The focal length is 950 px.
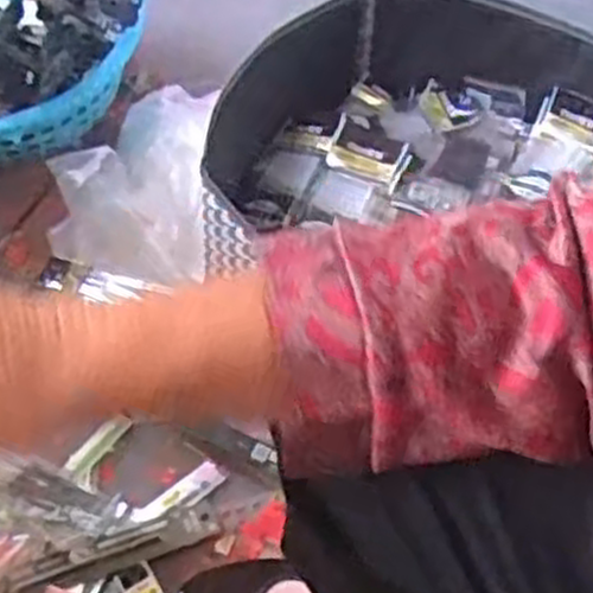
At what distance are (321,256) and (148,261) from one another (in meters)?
0.617

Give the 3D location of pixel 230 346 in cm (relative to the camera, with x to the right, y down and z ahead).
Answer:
(-1.8, 1.5, 27.2)

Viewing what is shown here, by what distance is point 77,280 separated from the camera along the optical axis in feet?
3.054

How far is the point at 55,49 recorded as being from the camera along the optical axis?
0.932 metres

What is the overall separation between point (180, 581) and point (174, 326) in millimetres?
557

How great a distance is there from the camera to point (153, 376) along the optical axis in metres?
0.264

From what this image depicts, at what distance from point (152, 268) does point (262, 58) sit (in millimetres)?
218

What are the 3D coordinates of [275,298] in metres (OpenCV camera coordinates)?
(-0.006, 0.001, 0.281)

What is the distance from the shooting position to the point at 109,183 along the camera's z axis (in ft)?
2.927

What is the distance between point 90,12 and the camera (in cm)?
94.5

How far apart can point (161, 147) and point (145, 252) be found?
12.9 centimetres

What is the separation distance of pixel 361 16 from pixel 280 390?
0.700m

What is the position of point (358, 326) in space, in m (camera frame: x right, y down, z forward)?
(0.019, 0.009, 0.283)

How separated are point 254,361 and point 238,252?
49.8 cm

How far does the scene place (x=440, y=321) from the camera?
11.45 inches

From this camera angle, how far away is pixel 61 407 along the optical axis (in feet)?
0.830

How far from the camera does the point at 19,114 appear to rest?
91.0 centimetres

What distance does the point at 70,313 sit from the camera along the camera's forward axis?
0.864 feet
